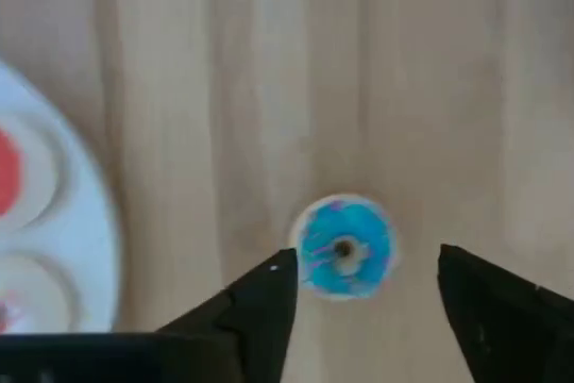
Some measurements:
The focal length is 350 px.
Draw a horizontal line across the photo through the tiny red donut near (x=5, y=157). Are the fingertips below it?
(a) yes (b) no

a

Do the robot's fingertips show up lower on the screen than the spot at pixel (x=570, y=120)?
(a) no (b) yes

b

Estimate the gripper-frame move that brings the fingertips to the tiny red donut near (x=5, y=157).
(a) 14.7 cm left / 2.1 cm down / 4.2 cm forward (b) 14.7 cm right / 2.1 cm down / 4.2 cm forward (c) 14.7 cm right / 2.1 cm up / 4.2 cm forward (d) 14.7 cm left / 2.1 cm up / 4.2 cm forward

d

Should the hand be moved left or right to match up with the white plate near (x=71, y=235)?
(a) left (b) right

a

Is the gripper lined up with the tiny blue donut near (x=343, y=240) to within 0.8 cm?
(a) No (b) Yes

a

